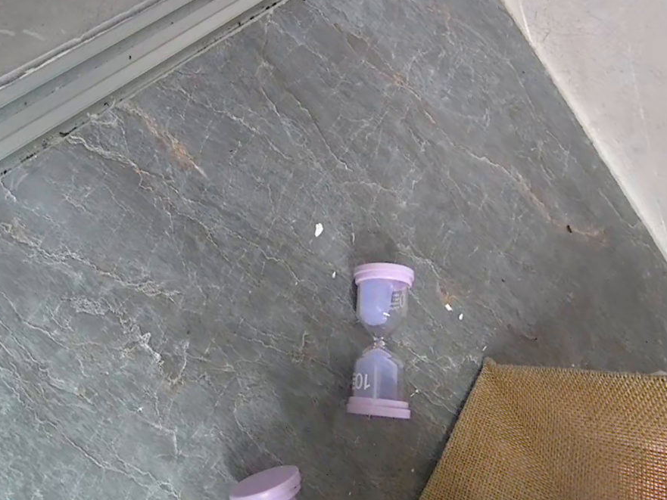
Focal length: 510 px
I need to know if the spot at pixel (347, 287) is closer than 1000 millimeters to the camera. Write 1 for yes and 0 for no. 1
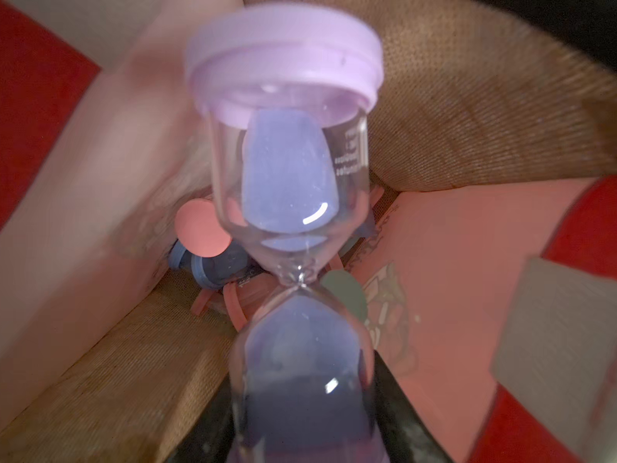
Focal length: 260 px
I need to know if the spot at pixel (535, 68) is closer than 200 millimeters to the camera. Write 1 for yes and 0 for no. 1
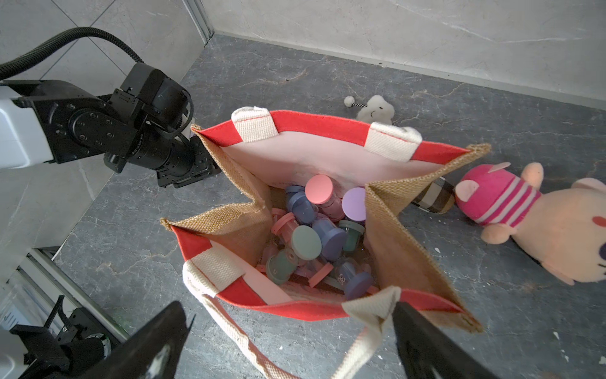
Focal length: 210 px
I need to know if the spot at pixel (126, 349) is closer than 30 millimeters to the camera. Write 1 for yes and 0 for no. 0
